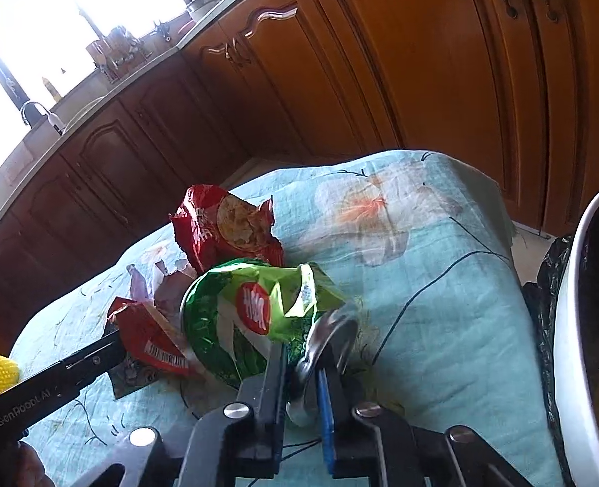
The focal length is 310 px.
From the lens, the point at (345, 232) is about 196 mm away.
Checking the point at (212, 36) against the point at (262, 440), the one with less depth is the point at (262, 440).
Of the point at (118, 337) and the point at (349, 46), the one farther from the camera is the point at (349, 46).
The point at (452, 466) lies at roughly 52 mm from the camera.
